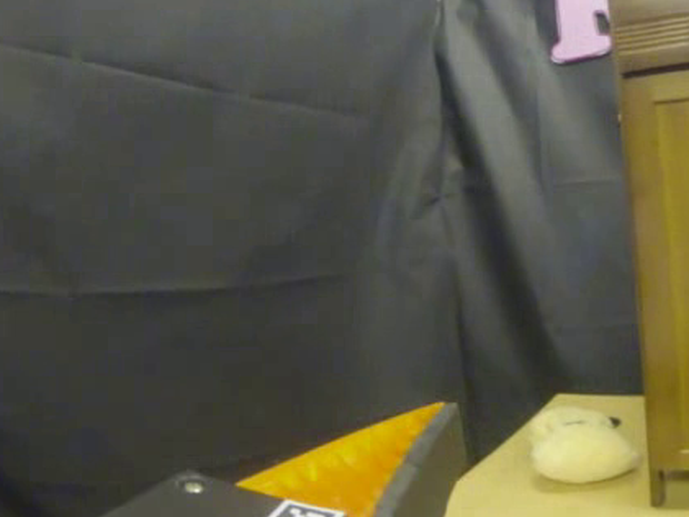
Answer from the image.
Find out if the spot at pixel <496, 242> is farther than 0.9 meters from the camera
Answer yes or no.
yes

